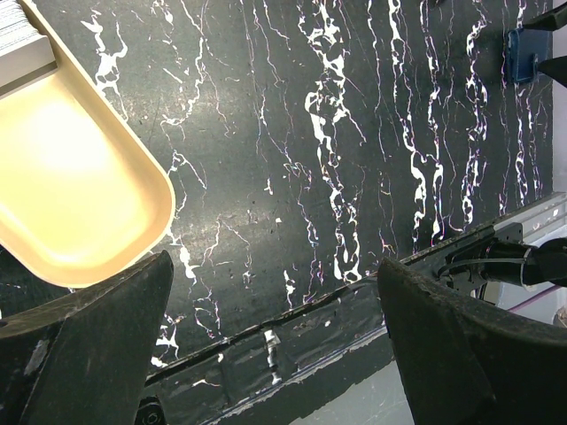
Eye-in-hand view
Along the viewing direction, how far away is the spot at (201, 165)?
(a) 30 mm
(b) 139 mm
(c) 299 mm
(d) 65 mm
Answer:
(c) 299 mm
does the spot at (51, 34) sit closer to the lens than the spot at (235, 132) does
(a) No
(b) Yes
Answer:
(b) Yes
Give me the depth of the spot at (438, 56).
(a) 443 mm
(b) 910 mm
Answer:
(a) 443 mm
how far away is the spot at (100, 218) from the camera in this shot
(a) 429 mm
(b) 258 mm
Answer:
(b) 258 mm
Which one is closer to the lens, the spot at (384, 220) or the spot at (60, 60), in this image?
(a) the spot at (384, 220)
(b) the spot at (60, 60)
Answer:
(b) the spot at (60, 60)
